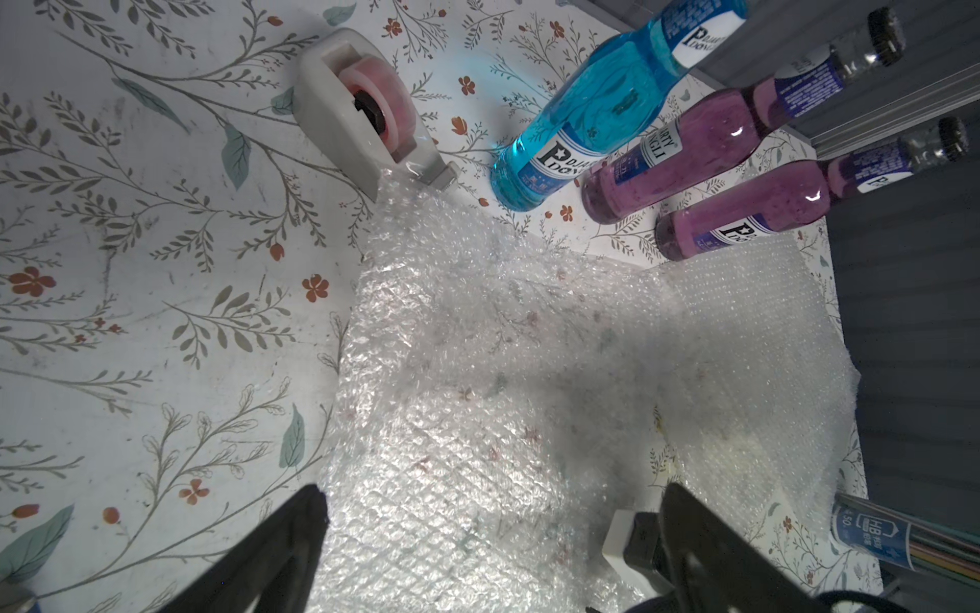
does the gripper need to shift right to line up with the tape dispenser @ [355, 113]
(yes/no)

no

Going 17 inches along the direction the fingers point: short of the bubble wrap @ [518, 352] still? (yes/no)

no

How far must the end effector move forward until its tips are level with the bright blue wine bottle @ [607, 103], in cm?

It's 16.4 centimeters.

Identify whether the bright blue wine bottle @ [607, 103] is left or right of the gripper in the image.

Right, no doubt.

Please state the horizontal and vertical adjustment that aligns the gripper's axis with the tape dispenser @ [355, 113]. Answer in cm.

To center the tape dispenser @ [355, 113] on the tool axis, the gripper moves 8.3 centimeters to the left and 9.2 centimeters up.

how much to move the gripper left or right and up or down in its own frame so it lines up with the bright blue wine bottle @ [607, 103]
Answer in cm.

Move the gripper 6.8 centimeters to the right and 9.6 centimeters up.

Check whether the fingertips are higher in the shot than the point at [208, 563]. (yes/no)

Yes.

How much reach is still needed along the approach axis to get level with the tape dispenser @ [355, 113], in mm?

About 177 millimeters along the axis.

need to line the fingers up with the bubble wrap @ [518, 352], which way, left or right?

Right.

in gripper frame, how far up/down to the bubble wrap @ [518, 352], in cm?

The gripper's vertical error to the bubble wrap @ [518, 352], expressed in its own frame, is 7.9 centimeters down.

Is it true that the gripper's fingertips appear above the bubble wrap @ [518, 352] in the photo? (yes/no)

No.

